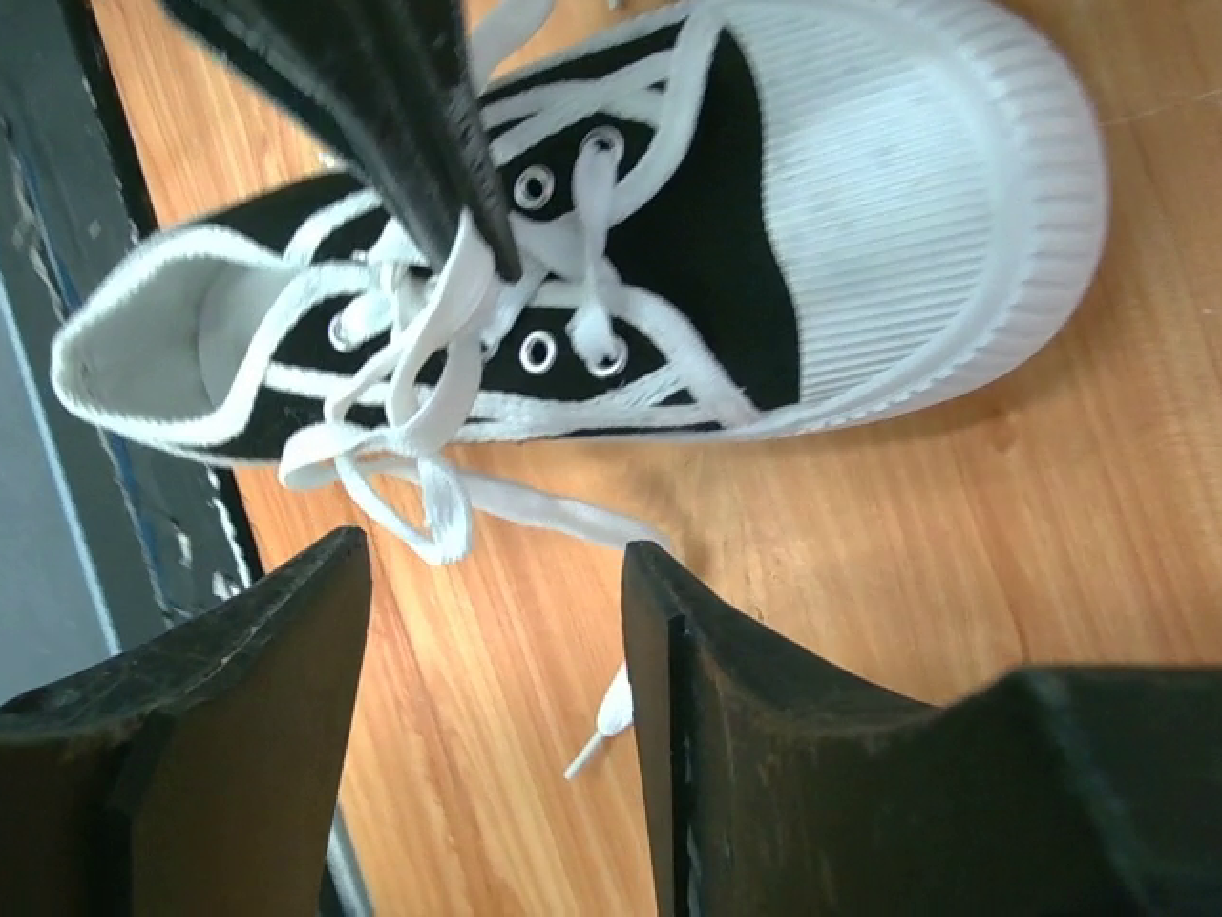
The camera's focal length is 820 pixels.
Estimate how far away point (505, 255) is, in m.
0.143
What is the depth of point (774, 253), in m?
0.151
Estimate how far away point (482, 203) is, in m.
0.135
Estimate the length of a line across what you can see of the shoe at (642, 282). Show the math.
True size ~ 19.2 cm
Edge pixels: (242, 464), (1077, 86)
Apparent size = sqrt((1077 - 242)**2 + (464 - 86)**2) = 917 px
